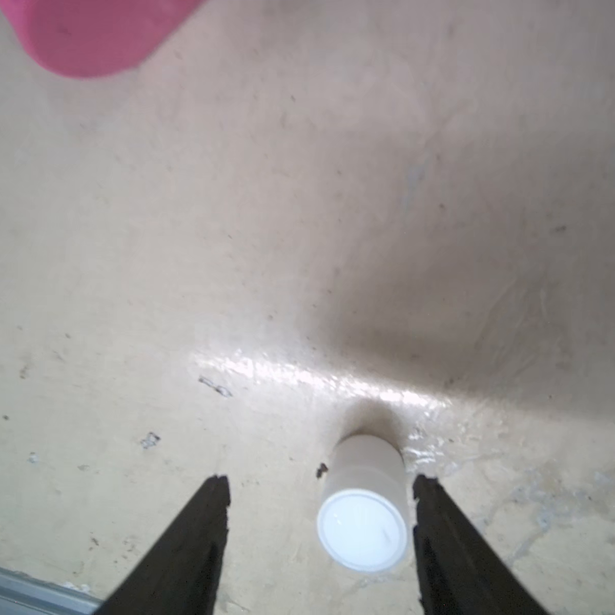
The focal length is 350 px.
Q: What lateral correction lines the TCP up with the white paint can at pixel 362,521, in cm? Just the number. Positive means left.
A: -1.4
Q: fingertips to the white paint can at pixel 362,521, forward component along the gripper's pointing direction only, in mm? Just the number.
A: 16
